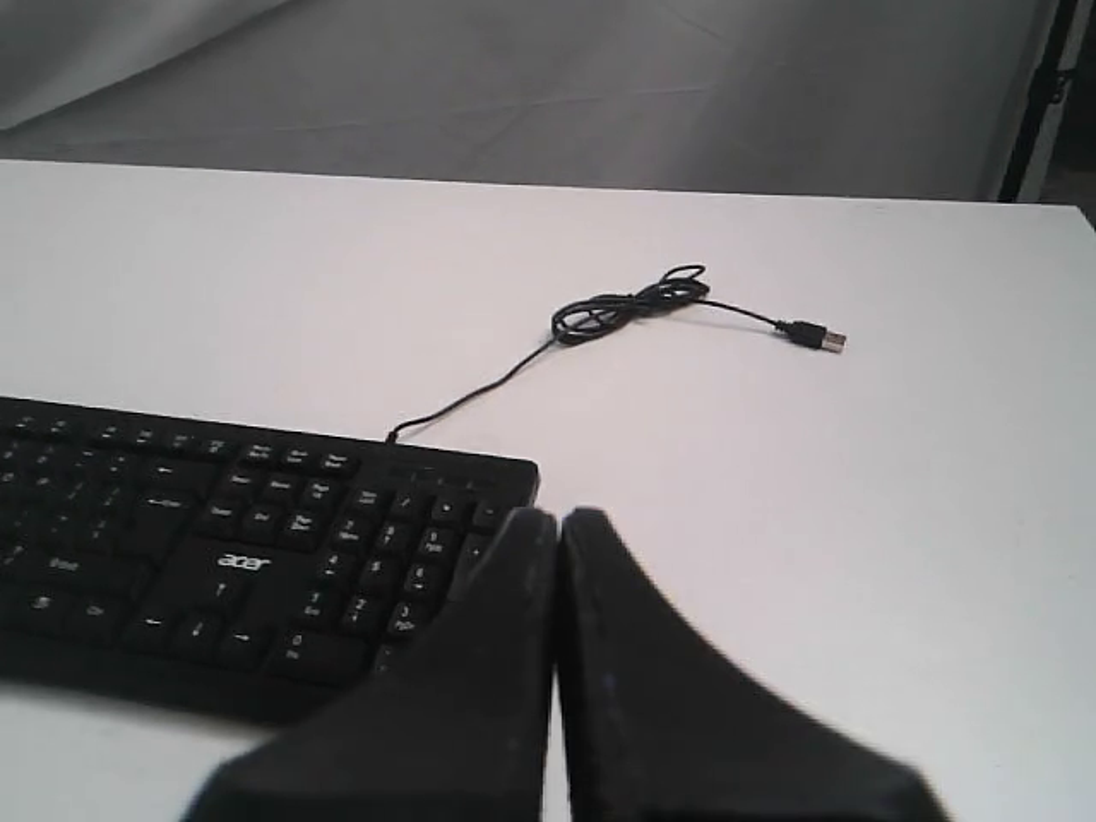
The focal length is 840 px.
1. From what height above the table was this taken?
30.5 centimeters
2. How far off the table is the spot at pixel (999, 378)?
0.0 centimeters
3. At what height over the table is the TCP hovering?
20.2 centimeters
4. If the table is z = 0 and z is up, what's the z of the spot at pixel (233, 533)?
1.9 centimeters
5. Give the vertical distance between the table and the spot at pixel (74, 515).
1.9 centimeters
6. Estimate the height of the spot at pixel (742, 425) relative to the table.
0.0 centimeters
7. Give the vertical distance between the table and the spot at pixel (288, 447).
1.9 centimeters
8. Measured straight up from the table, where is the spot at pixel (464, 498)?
1.9 centimeters
